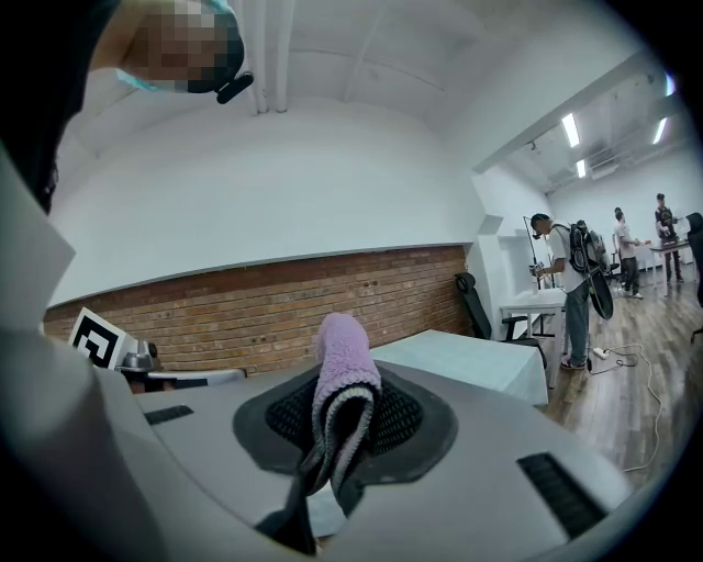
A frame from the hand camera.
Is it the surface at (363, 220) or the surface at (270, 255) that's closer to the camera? The surface at (270, 255)
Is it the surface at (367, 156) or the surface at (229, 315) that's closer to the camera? The surface at (229, 315)
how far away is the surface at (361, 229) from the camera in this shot 1052 mm
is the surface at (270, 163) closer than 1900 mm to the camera Yep
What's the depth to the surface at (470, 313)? 1049 mm
